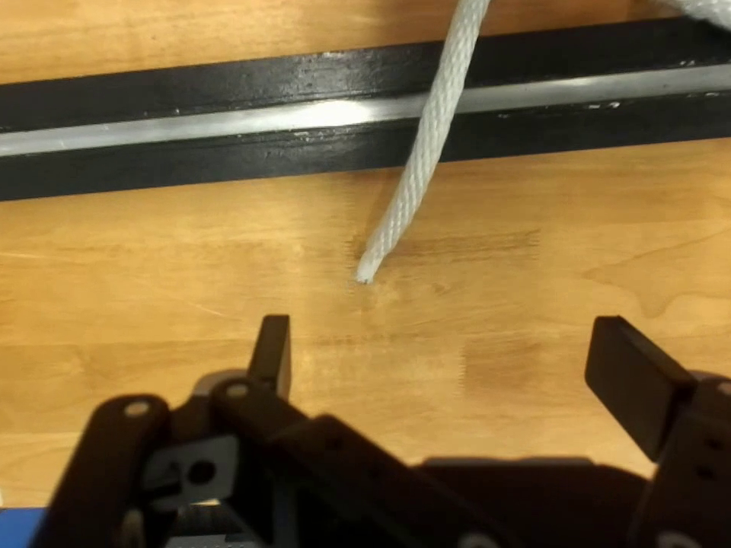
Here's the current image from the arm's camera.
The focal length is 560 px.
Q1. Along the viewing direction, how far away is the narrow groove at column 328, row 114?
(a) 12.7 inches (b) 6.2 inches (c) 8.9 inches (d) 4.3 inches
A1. (a)

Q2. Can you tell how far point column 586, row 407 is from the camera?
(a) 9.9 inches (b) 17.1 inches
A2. (b)

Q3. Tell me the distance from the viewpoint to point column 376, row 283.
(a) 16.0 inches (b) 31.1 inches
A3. (a)

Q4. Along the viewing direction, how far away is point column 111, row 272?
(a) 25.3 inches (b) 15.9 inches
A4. (b)

